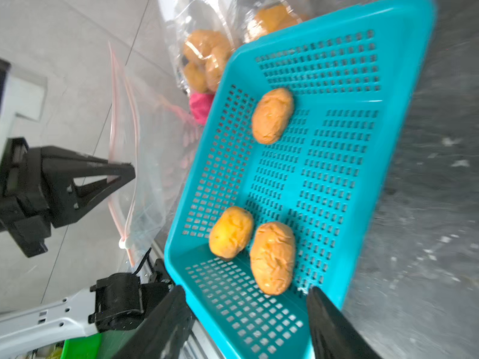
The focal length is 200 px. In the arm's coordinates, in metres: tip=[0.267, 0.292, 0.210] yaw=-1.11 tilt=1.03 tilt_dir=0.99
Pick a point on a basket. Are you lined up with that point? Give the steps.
Basket: at (346, 60)
Spot straight below the gripper: (358, 277)
Offset right in the picture ≈ 0.042 m (measured parallel to the ground, though from here the point appears left of the landing spot)
Offset up in the picture ≈ 0.225 m
Picture right, in the arm's axes = (cos(yaw), sin(yaw)) = (cos(-1.11), sin(-1.11)) = (0.445, -0.896)
Picture up, in the arm's axes = (-sin(yaw), cos(yaw)) = (0.896, 0.445)
Move = offset right × picture right + offset up × picture up = 0.042 × (0.445, -0.896) + 0.225 × (0.896, 0.445) = (0.220, 0.062) m
New position = tip + move = (0.267, 0.292) + (0.220, 0.062) = (0.487, 0.354) m
Length of the move = √(0.220² + 0.062²) = 0.229 m
Lined up (within 0.02 m)? 0.229 ≥ 0.02, so no
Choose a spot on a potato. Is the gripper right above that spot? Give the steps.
Potato: at (272, 253)
Spot straight below the gripper: (358, 277)
Offset right in the picture ≈ -0.086 m
Offset up in the picture ≈ 0.025 m
Picture right, in the arm's axes = (cos(yaw), sin(yaw)) = (cos(-1.11), sin(-1.11)) = (0.445, -0.896)
Picture up, in the arm's axes = (-sin(yaw), cos(yaw)) = (0.896, 0.445)
Move = offset right × picture right + offset up × picture up = -0.086 × (0.445, -0.896) + 0.025 × (0.896, 0.445) = (-0.016, 0.088) m
New position = tip + move = (0.267, 0.292) + (-0.016, 0.088) = (0.251, 0.380) m
Length of the move = √((-0.016)² + 0.088²) = 0.089 m
Lined up (within 0.02 m)? 0.089 ≥ 0.02, so no
